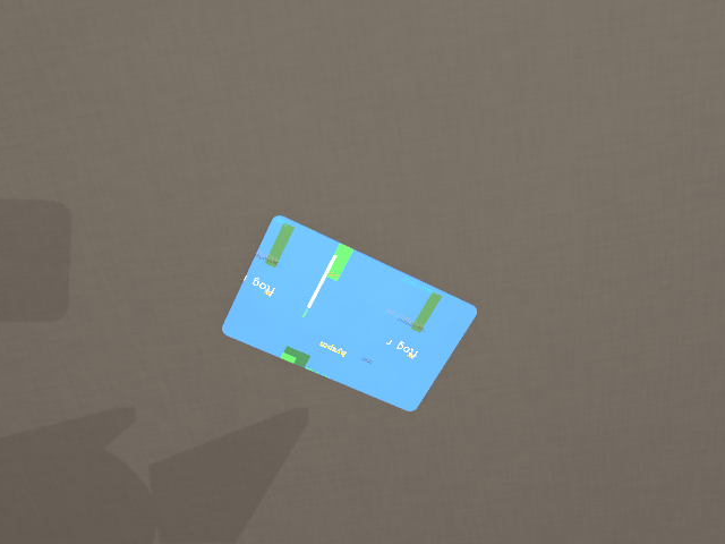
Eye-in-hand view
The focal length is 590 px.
The card at pixel (x=346, y=315) — depth? Round it. 23 centimeters
I want to know how far point (x=432, y=400) is from the camera. Round it. 24 centimeters
Point (x=606, y=26) is it farther from camera than point (x=662, y=484)? No
Which sits further from the lens, point (x=573, y=166) or point (x=45, y=479)? Point (x=45, y=479)
